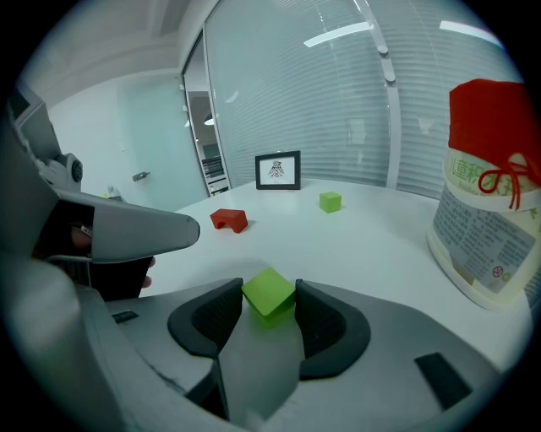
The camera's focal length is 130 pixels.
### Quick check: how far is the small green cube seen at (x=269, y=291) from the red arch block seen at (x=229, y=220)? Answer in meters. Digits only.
0.135

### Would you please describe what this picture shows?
A gripper holds a green block over a white table, with another green block, a red arch-shaped block, a framed picture and a cloth-topped container nearby, in a room with glass partitions.

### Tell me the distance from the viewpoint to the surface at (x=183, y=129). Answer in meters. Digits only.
1.304

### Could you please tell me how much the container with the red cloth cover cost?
Sorry, the photo can't show its price.

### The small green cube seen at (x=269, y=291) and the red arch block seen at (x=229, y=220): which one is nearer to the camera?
small green cube

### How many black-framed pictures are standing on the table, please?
One framed picture.

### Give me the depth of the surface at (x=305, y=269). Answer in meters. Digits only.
0.126

